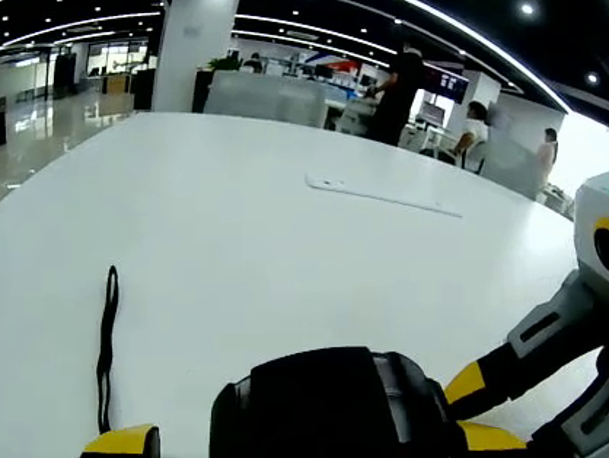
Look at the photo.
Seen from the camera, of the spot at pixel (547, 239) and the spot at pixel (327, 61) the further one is the spot at pixel (327, 61).
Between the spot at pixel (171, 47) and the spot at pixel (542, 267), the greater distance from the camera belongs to the spot at pixel (171, 47).
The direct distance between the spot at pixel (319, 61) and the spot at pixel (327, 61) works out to 14cm.
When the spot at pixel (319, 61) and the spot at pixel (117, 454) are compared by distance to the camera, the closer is the spot at pixel (117, 454).
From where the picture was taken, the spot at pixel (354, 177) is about 51cm away.
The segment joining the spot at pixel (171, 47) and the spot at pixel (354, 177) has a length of 485cm.
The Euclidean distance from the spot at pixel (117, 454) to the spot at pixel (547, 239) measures 75cm.
